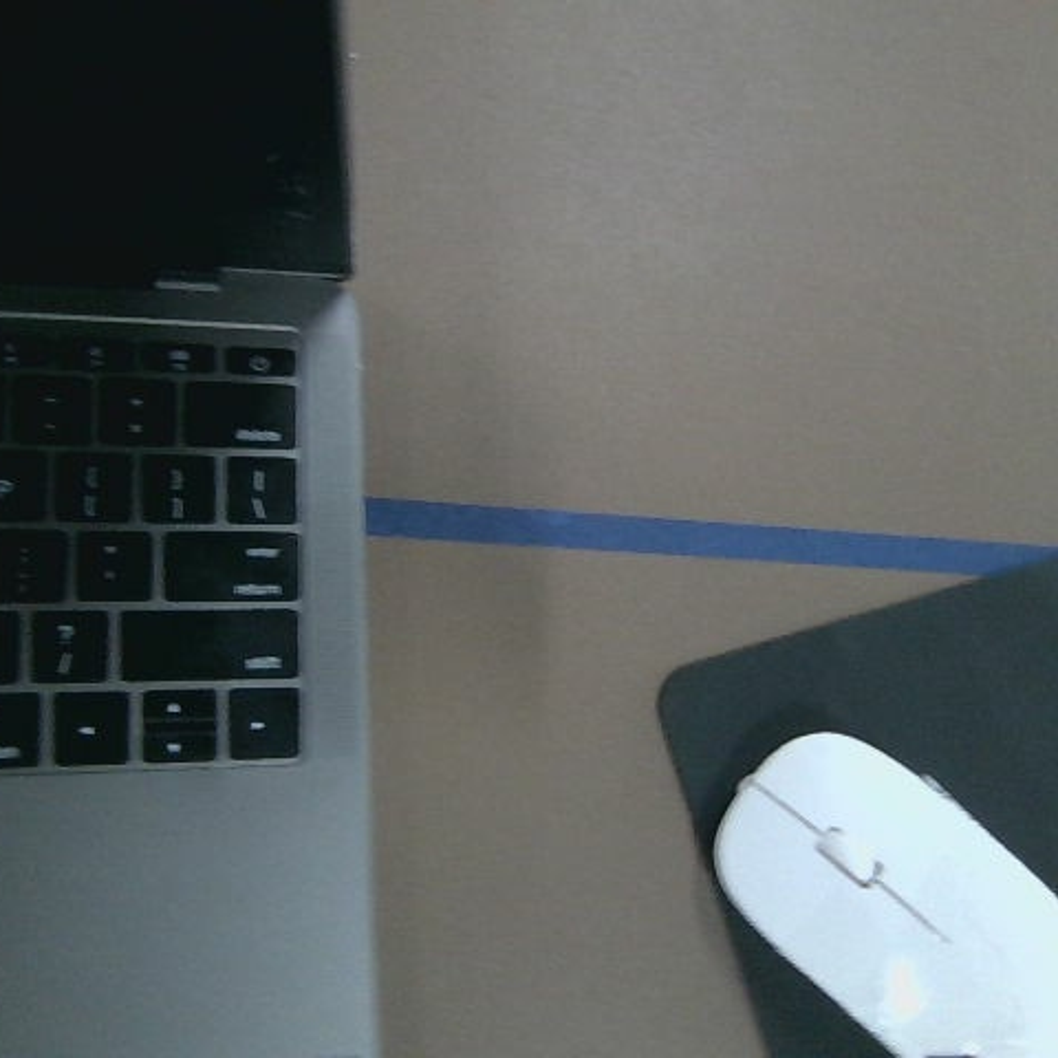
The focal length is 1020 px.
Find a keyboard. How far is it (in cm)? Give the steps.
Position in the image: (84, 530)
Edge pixels: (81, 327), (81, 770)
Size in the image = 770 - 327 = 443 px
True size ≈ 10.4 cm
Depth = focal length × true size / size in the image = 1020 × 10.4 / 443 = 23.9 cm
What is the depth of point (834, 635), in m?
0.290
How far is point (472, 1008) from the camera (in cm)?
26.0
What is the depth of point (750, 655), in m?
0.284
